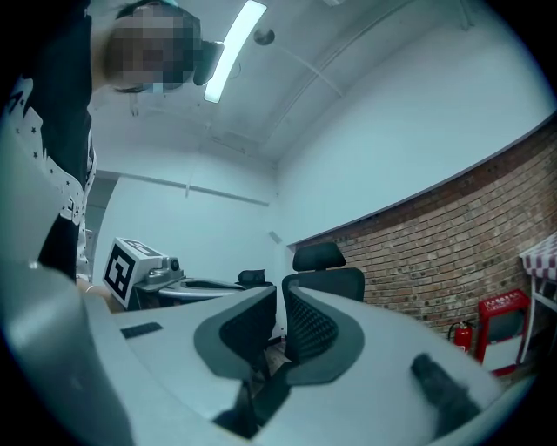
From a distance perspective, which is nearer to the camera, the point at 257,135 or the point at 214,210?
the point at 214,210

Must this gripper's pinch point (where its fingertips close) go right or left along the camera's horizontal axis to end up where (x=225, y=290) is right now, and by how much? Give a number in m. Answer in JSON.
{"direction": "left", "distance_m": 0.063}

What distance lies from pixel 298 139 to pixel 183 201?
6.912 feet

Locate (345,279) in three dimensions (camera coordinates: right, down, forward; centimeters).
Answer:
(40.3, 35.5, 73.2)

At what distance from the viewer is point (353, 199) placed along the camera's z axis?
119.4 centimetres

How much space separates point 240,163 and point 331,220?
181.2 cm

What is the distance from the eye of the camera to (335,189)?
138.9cm

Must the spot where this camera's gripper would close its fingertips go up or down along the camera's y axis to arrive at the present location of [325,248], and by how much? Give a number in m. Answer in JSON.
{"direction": "down", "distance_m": 0.126}

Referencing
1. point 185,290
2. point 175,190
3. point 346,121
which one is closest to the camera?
point 185,290

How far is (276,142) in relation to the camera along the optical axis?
2188mm

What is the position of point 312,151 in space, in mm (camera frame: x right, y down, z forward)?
(480, -1058, 1771)

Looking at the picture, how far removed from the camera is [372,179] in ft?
3.429

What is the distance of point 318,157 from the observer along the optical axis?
1.653m

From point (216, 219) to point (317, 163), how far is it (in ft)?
5.210

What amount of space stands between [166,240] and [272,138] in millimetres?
2280

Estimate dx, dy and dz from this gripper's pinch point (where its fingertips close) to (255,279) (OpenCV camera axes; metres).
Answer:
(-0.279, 0.595, 1.302)

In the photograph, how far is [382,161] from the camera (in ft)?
3.146

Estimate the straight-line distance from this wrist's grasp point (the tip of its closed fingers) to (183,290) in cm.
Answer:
11.8

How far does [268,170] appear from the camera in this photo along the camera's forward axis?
2467mm

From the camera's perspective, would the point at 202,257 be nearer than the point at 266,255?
Yes

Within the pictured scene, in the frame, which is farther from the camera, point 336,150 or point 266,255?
point 266,255

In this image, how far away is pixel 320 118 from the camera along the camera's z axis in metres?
1.681

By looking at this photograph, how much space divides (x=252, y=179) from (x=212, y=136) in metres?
1.132

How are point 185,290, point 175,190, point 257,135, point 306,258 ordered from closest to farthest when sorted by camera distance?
point 185,290 → point 306,258 → point 175,190 → point 257,135

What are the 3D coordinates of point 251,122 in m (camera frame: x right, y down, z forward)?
(-0.498, -1.747, 1.930)

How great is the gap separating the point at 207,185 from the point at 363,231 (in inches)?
81.61

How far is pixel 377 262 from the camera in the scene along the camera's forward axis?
1023 mm
